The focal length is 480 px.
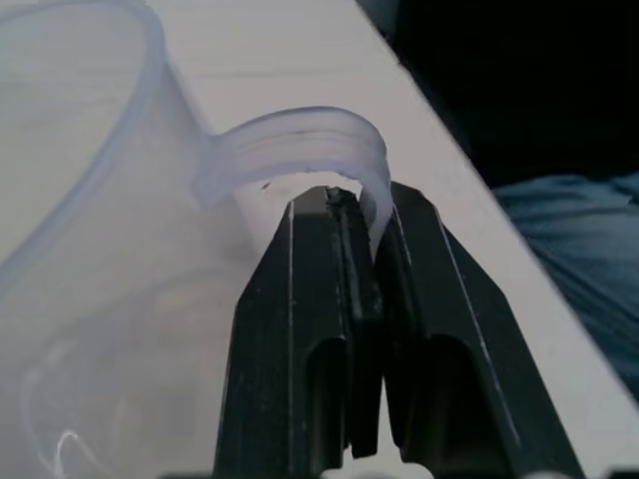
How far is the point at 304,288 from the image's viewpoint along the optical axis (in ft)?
0.204

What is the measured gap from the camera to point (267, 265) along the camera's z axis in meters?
0.067

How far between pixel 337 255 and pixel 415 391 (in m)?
0.020

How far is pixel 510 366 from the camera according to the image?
0.192 ft

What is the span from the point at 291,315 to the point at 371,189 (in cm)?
2.6

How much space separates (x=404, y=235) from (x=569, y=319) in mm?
163

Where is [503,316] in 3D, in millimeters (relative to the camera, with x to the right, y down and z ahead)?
(24, 10, 62)

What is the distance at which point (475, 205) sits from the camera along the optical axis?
0.233m

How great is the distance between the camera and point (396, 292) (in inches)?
2.52

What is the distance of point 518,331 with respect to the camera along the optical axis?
6.2 centimetres

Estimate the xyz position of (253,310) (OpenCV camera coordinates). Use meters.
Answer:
(-0.008, 0.009, 0.062)

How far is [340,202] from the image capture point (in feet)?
0.250

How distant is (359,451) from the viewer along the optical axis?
70mm

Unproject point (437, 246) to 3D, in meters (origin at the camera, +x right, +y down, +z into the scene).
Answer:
(0.016, 0.001, 0.067)

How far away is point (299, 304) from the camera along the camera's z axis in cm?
6.1

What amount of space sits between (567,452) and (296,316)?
0.037m
